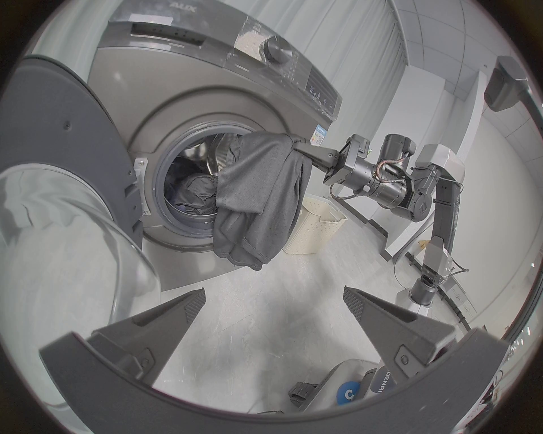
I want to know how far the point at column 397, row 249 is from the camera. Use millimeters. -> 1406 millimeters
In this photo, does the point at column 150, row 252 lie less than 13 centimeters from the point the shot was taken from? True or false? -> false
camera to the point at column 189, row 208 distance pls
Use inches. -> 18.0 inches
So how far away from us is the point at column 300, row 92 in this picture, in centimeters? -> 27.4 centimeters
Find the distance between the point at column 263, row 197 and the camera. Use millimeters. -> 221 millimeters
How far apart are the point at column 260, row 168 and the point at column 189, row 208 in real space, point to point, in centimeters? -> 36.1 centimeters
